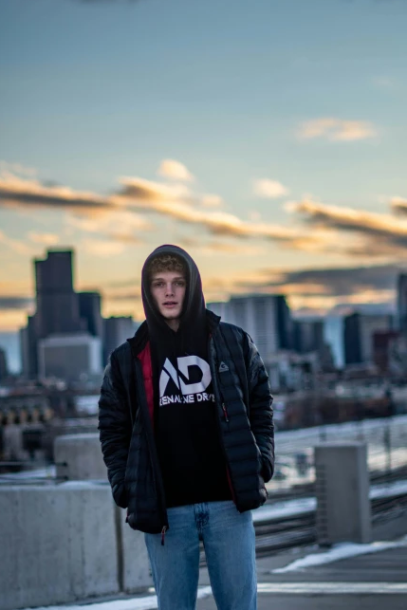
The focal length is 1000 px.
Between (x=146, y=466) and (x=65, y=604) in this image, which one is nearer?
(x=146, y=466)

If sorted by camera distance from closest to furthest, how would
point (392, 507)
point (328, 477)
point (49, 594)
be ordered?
1. point (49, 594)
2. point (328, 477)
3. point (392, 507)

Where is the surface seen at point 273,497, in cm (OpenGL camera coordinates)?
(238, -652, -3389)

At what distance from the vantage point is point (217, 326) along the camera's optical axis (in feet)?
13.8

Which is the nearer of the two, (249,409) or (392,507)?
(249,409)

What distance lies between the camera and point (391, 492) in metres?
20.4

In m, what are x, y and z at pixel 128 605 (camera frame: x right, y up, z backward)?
(-0.62, -2.50, -8.30)

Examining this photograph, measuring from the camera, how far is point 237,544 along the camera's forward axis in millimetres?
4010

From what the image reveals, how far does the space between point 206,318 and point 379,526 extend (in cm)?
1092

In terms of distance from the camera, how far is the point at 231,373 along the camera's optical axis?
407 centimetres

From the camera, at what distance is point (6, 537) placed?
7997 millimetres

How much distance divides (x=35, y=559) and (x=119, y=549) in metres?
0.98

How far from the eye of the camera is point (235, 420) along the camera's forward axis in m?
3.98

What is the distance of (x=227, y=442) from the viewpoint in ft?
12.9

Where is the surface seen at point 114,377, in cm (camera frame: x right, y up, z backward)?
(-37, -30, -421)

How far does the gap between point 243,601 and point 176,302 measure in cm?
125

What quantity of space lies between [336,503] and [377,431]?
17239 mm

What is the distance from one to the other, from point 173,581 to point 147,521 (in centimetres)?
29

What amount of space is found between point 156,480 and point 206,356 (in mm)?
552

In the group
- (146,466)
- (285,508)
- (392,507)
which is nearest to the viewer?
(146,466)

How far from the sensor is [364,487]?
479 inches

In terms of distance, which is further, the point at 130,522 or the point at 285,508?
the point at 285,508

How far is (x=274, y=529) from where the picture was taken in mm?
18474
